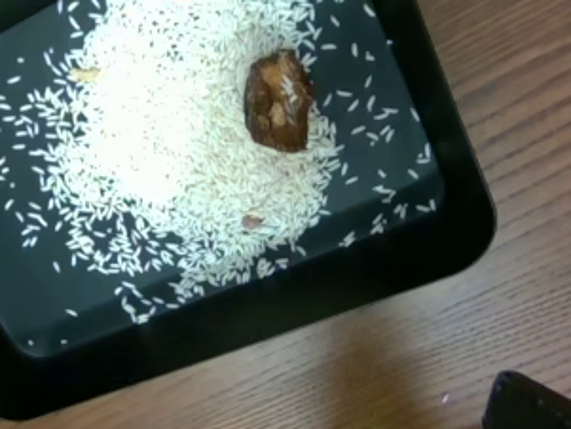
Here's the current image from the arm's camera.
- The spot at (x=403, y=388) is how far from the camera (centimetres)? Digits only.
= 35.6
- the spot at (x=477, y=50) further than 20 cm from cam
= Yes
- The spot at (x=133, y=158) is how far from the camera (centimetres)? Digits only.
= 29.1
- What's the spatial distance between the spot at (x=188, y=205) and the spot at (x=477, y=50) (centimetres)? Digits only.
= 14.9
